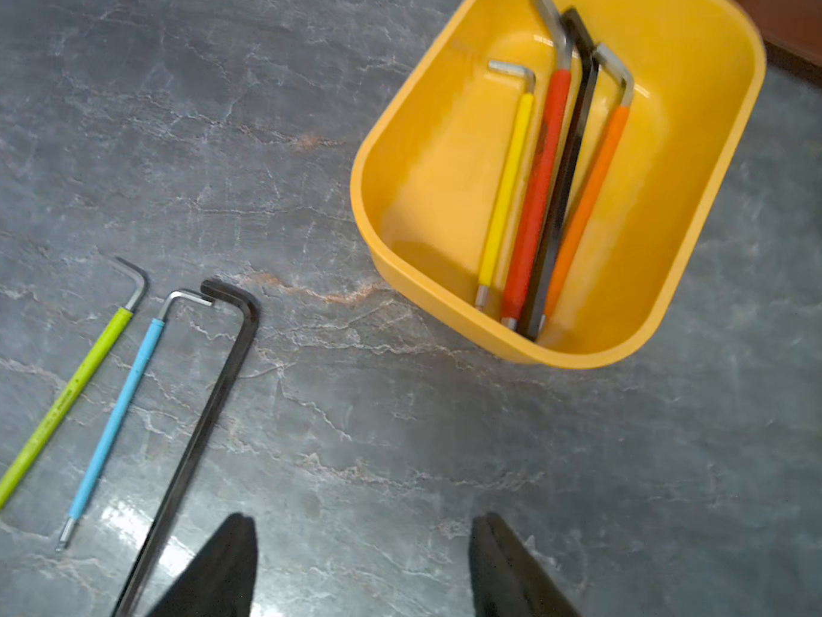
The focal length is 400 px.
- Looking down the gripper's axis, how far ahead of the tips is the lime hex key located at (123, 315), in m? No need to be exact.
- 0.16 metres
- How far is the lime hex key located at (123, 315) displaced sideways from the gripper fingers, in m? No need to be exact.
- left by 0.15 metres
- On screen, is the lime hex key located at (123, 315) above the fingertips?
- yes
